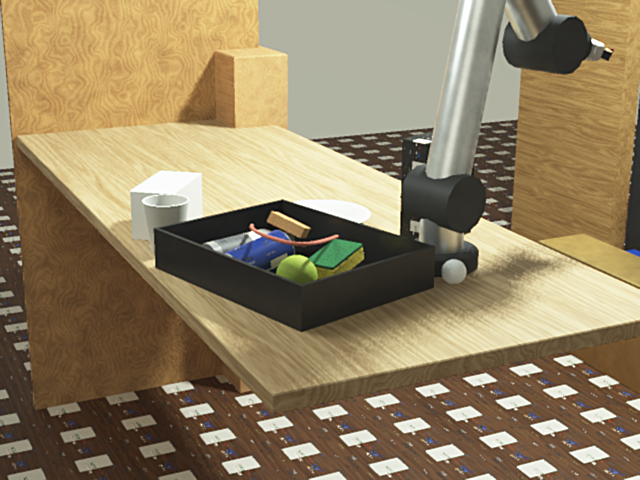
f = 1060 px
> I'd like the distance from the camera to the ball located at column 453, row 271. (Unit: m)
1.81 m
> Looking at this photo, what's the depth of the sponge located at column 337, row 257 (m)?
1.80 m
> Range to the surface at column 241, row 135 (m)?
3.00 m
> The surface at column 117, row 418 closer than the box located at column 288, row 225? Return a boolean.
false
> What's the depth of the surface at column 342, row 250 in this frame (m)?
1.82 m
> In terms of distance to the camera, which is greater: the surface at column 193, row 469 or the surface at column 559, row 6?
the surface at column 559, row 6
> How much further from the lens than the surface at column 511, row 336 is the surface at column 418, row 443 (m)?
1.43 m
